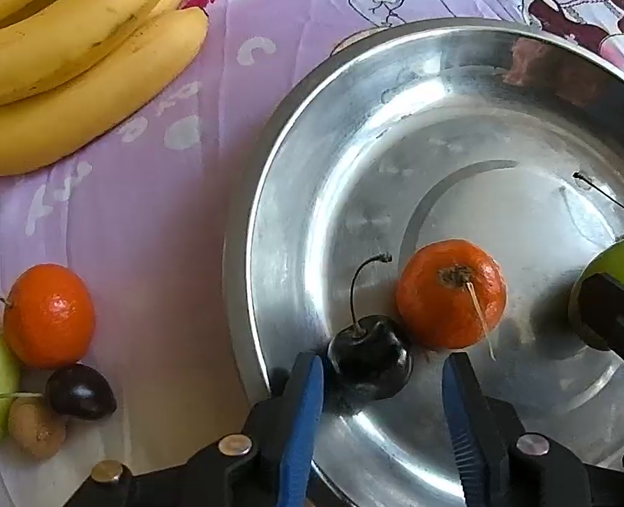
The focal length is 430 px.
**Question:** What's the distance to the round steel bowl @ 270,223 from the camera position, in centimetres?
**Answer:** 14 centimetres

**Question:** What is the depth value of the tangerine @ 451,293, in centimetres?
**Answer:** 13 centimetres

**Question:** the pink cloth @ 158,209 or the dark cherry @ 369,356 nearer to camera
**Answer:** the dark cherry

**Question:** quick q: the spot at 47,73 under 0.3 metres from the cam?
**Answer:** yes

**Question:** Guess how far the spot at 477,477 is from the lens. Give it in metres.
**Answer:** 0.07 metres

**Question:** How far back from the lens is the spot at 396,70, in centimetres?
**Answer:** 17 centimetres

